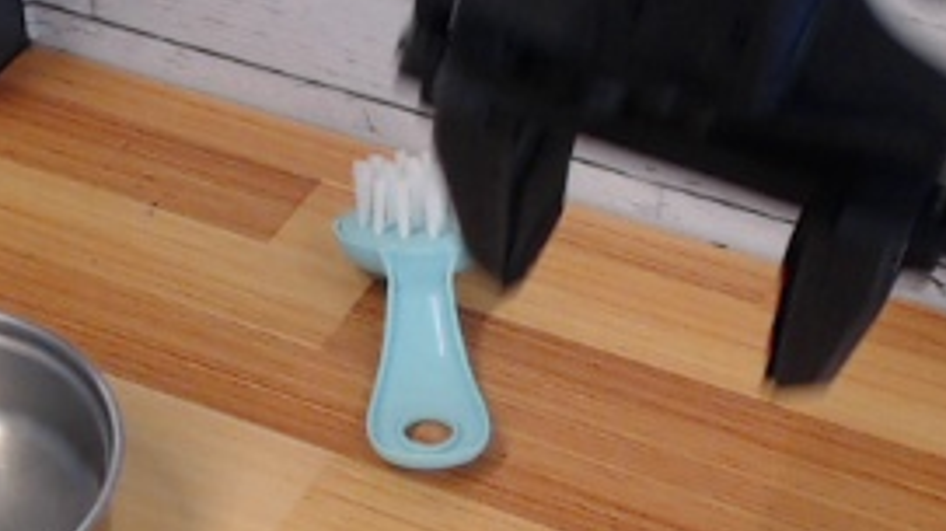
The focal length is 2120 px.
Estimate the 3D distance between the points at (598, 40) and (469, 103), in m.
0.027
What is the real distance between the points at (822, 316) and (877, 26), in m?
0.048
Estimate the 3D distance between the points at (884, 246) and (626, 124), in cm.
4.8
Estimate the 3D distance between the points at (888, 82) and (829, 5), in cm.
1.8
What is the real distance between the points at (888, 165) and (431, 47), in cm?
7.9
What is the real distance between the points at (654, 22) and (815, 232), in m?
0.043
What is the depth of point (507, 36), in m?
0.346
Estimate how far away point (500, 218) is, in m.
0.367
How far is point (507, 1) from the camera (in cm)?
33.6
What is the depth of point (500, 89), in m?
0.346
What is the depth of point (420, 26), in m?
0.358
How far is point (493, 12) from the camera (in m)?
0.336
